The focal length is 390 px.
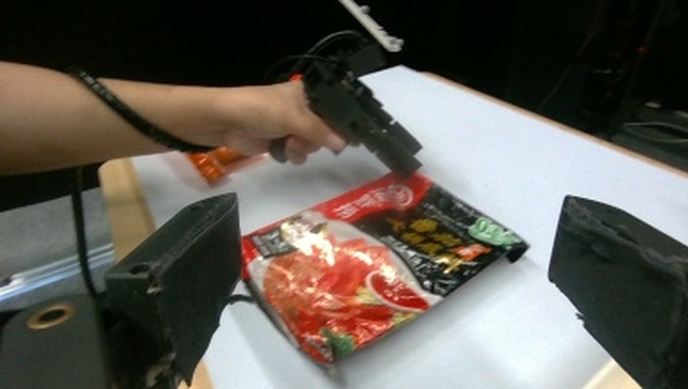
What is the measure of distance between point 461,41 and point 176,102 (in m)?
1.504

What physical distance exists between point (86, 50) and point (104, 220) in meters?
0.655

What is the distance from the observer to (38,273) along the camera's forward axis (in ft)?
4.117

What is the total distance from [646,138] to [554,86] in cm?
59.3

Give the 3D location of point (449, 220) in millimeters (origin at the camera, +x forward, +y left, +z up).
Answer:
(338, -93, -23)

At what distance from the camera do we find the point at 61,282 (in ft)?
3.984

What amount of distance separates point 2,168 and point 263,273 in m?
0.253

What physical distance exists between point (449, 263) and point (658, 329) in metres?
0.235

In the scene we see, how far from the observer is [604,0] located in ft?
4.160

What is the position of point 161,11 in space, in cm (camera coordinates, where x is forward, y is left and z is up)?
(107.4, 49.7, 50.0)

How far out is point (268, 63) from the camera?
1299 millimetres

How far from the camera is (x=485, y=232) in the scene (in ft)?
1.053

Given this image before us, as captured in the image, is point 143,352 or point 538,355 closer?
point 143,352

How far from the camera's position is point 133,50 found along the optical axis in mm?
1083

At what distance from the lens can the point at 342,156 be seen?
488 mm

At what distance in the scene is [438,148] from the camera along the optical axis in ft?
1.600

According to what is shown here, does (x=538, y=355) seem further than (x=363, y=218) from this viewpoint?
No

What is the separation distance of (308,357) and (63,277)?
1.297m

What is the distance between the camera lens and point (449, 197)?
1.189 ft

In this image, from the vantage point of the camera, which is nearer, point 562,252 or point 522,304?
point 562,252

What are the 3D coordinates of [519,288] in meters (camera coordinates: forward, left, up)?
(0.304, -0.140, -0.075)

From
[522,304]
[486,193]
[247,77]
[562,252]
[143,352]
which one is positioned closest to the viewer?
[143,352]

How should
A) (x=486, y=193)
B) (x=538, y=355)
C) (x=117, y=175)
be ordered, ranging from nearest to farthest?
1. (x=538, y=355)
2. (x=486, y=193)
3. (x=117, y=175)
